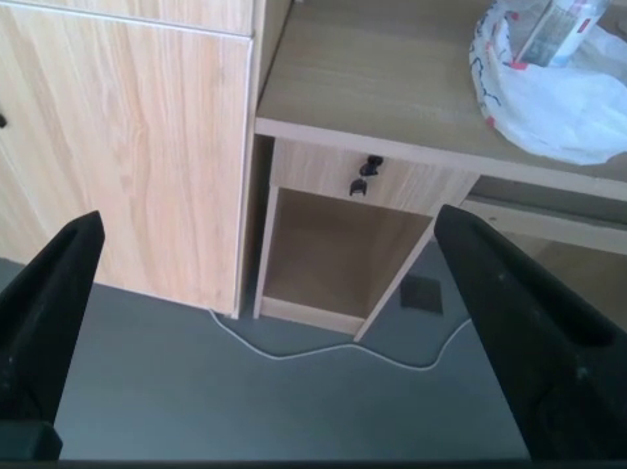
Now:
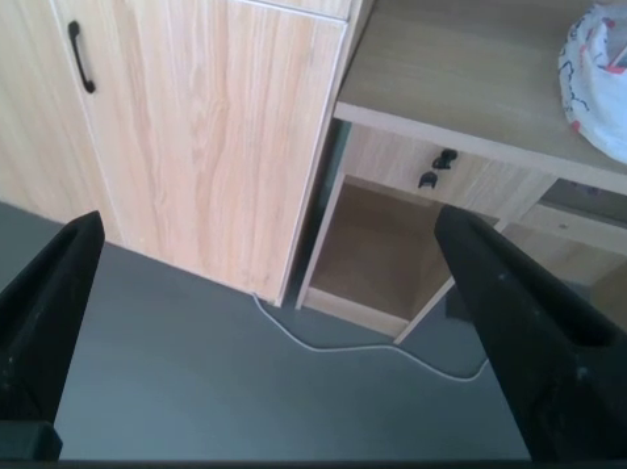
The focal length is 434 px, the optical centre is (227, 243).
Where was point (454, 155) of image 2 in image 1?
[379, 161]
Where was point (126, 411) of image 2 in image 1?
[89, 449]
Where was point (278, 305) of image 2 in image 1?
[235, 317]
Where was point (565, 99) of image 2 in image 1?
[479, 94]
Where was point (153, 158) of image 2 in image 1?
[81, 187]
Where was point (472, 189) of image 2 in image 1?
[402, 192]
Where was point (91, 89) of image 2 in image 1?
[2, 123]
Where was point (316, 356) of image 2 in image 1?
[278, 365]
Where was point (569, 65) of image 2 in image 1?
[478, 61]
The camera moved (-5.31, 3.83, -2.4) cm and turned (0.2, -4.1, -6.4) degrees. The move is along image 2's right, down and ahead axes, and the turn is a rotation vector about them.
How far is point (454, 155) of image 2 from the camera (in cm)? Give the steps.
Same point in image 1: (379, 161)
Lens distortion: small
With the camera's turn undone = (379, 161) rotated by (-0.2, 4.1, 6.4) degrees = (423, 180)
Shift in x = 423 - 454 = -31 px
Pixels from centre = 423 - 227 = 196 px
Depth = (focal length · move right - pixels from centre · move ahead) / shift = (434 · (-5.31) - 196 · (-2.4)) / (-31) = (-2304.54 - (-470.4)) / (-31) = -1834.14 / (-31) = 59.2 cm
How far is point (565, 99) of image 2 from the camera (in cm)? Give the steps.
Same point in image 1: (479, 94)
Lens distortion: small
With the camera's turn undone = (479, 94) rotated by (-0.2, 4.1, 6.4) degrees = (538, 121)
Shift in x = 538 - 565 = -27 px
Pixels from centre = 538 - 227 = 311 px
Depth = (focal length · move right - pixels from centre · move ahead) / shift = (434 · (-5.31) - 311 · (-2.4)) / (-27) = (-2304.54 - (-746.4)) / (-27) = -1558.14 / (-27) = 57.7 cm
